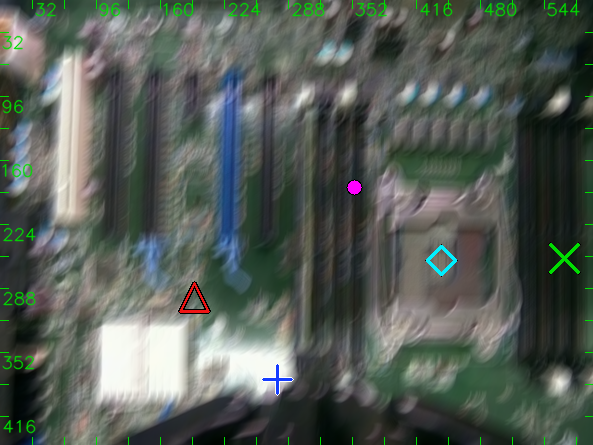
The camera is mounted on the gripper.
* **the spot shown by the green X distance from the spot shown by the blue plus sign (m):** 0.18
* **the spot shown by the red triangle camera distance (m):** 0.20
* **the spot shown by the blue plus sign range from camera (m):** 0.20
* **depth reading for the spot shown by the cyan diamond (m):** 0.20
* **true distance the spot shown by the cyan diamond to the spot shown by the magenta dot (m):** 0.06
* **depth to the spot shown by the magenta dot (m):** 0.20
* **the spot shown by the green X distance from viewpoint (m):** 0.21
